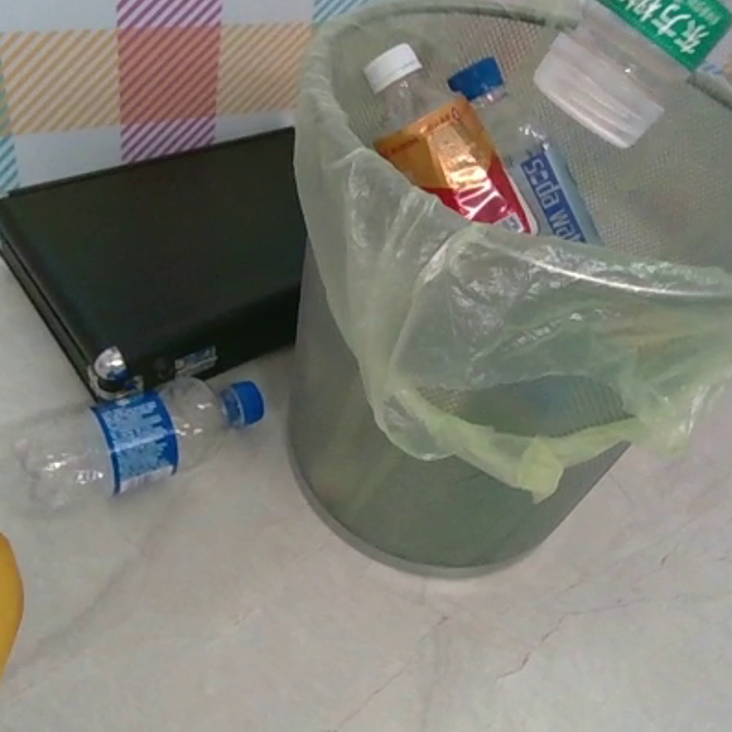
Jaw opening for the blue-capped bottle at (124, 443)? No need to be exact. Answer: 55 mm.
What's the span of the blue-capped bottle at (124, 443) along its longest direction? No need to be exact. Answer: 152 mm.
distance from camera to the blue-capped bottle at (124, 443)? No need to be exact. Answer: 433 mm.
